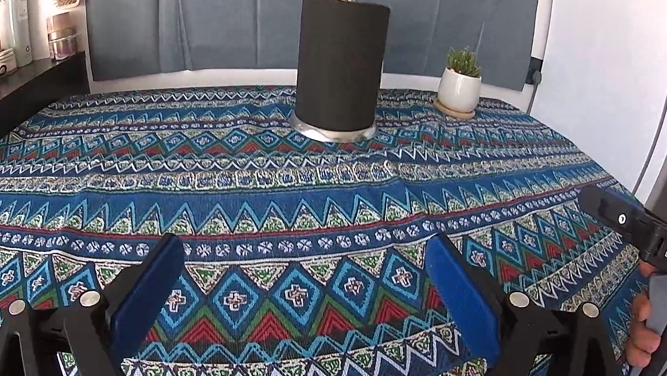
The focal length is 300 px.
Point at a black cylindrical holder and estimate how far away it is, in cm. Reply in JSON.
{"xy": [341, 35], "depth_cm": 30.4}
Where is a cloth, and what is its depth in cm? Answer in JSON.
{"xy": [303, 332], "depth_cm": 14.7}
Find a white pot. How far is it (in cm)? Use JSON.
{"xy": [459, 92], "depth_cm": 46.4}
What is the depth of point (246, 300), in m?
0.163
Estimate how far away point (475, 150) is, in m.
0.359
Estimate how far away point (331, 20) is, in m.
0.300
